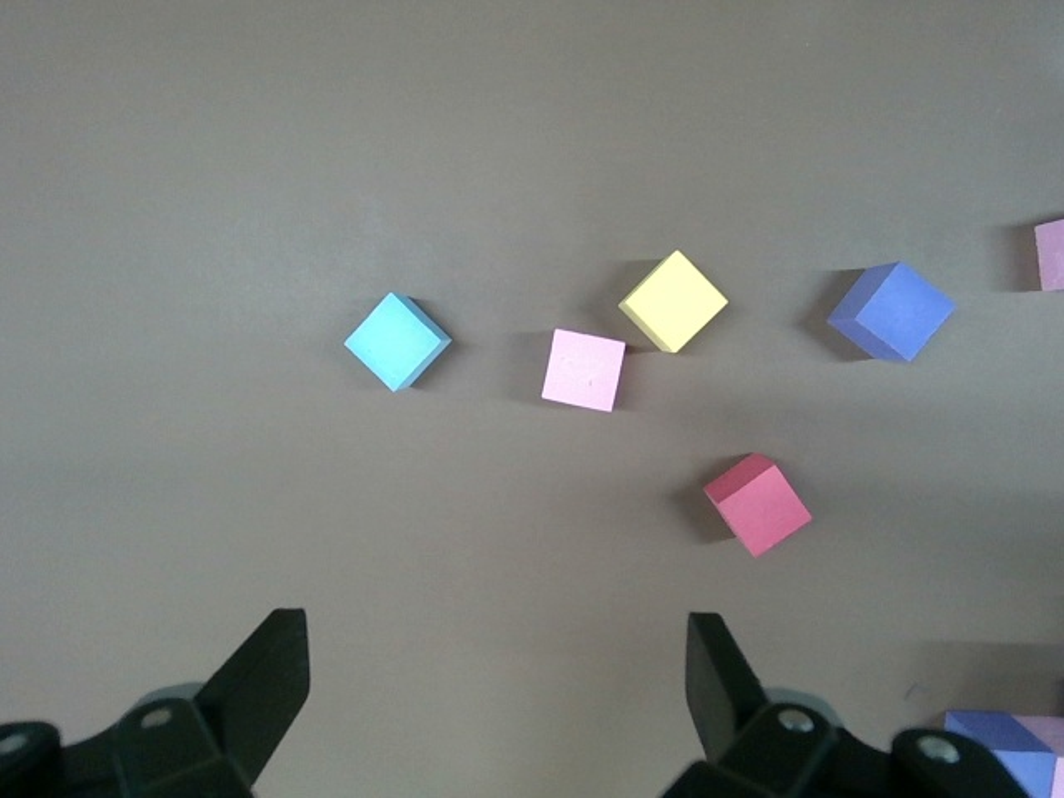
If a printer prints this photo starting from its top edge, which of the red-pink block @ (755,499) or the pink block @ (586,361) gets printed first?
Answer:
The pink block
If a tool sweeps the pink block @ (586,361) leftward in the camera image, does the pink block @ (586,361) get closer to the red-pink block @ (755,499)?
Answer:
No
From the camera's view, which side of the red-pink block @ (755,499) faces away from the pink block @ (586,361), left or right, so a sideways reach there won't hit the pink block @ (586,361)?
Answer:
Right
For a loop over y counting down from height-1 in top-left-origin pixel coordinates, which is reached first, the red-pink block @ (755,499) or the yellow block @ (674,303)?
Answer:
The red-pink block
